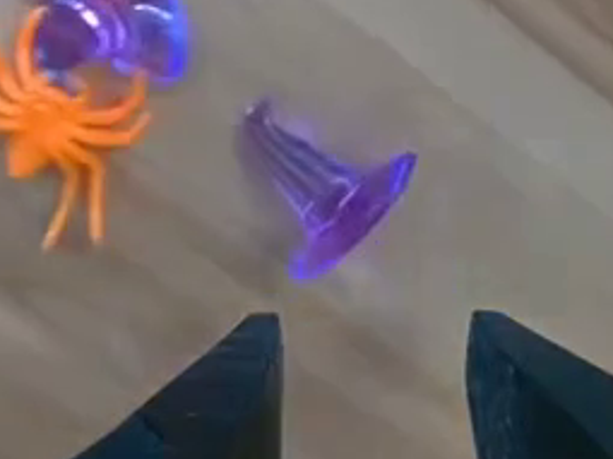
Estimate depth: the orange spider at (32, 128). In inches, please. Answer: About 4.4 inches
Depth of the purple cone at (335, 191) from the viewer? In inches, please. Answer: About 4.4 inches
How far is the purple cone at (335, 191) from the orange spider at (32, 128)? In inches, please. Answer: About 1.7 inches
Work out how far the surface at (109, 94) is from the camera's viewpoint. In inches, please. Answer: About 4.2 inches
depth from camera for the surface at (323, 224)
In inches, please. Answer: About 4.5 inches
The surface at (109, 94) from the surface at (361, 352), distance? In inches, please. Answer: About 2.2 inches
